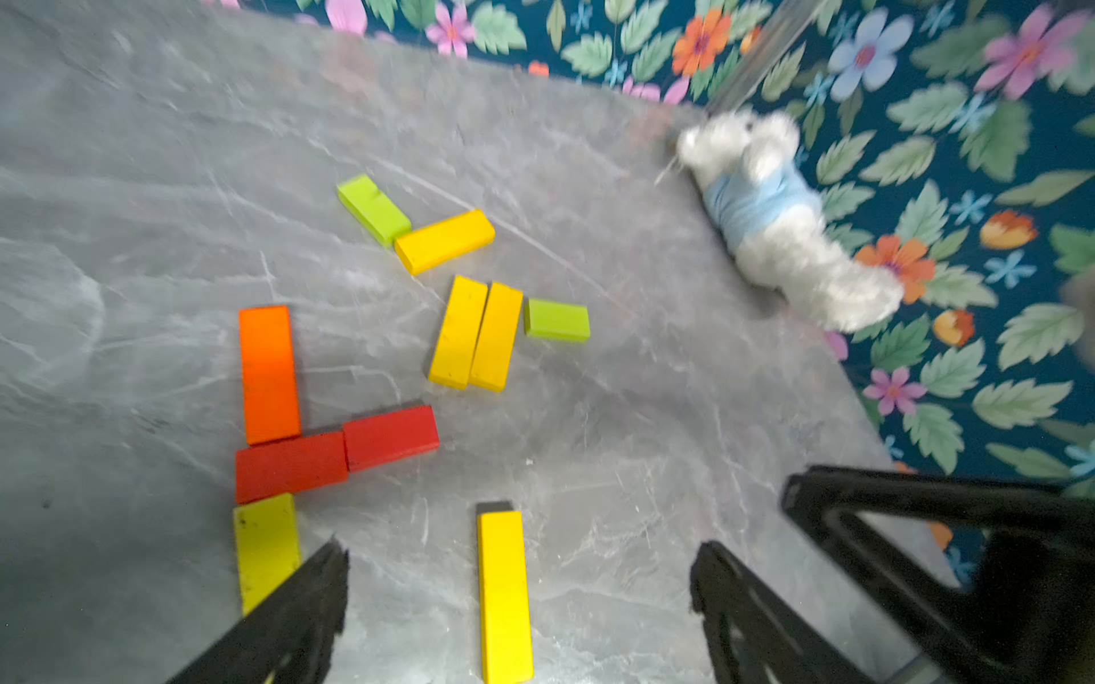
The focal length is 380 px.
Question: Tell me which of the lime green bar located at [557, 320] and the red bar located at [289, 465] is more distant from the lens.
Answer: The lime green bar.

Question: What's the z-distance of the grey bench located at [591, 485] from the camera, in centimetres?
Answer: 31.4 cm.

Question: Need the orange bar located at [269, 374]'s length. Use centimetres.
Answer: 8.9 cm.

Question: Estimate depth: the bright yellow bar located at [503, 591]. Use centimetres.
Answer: 25.1 cm.

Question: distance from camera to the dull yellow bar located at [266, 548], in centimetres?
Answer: 21.7 cm.

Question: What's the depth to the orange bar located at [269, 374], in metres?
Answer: 0.252 m.

